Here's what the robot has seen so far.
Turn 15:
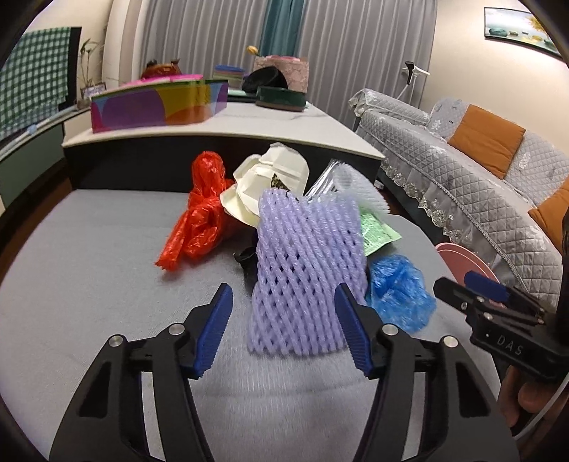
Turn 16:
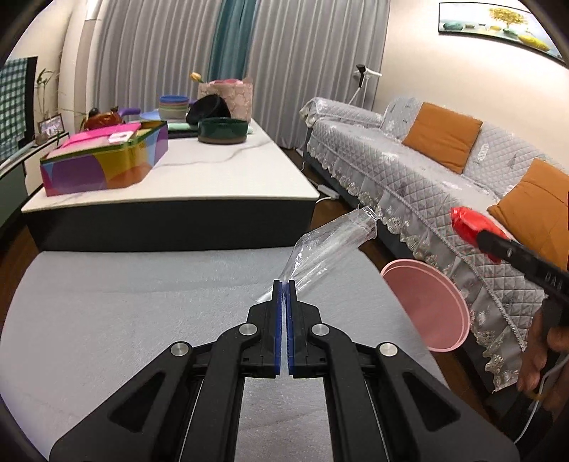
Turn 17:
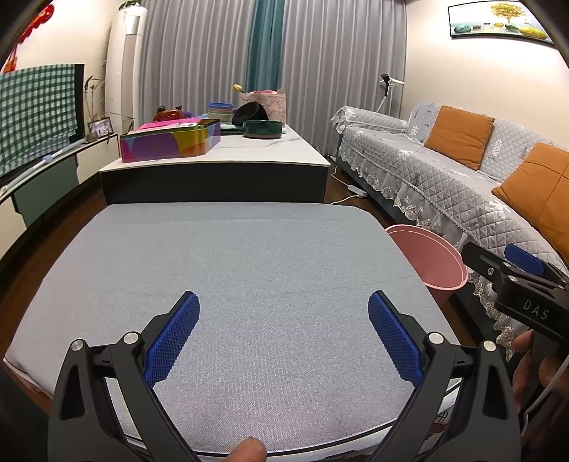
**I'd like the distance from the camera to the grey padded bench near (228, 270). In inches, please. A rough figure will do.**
12 in.

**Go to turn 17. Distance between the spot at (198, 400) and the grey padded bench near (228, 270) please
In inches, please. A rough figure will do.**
8 in.

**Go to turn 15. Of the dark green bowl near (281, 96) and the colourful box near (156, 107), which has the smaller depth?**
The colourful box.

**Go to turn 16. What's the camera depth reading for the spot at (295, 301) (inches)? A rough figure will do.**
4 in.

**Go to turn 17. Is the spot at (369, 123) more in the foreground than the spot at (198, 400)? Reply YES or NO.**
NO.

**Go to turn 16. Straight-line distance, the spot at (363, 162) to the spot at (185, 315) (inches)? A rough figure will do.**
40 in.

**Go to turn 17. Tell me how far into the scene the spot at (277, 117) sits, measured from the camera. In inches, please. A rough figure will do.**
36 in.

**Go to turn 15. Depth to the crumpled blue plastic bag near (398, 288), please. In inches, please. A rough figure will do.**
8 in.

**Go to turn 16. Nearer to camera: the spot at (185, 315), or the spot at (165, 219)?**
The spot at (185, 315).

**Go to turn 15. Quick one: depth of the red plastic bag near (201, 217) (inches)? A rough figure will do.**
8 in.

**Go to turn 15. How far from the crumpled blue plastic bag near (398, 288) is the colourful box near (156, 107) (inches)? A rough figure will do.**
16 in.

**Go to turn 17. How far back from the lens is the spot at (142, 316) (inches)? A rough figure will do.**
9 in.

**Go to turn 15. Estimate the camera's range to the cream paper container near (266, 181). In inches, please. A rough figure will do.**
10 in.

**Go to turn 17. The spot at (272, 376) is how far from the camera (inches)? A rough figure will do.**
7 in.

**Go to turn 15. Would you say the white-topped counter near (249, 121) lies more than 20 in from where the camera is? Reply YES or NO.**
NO.

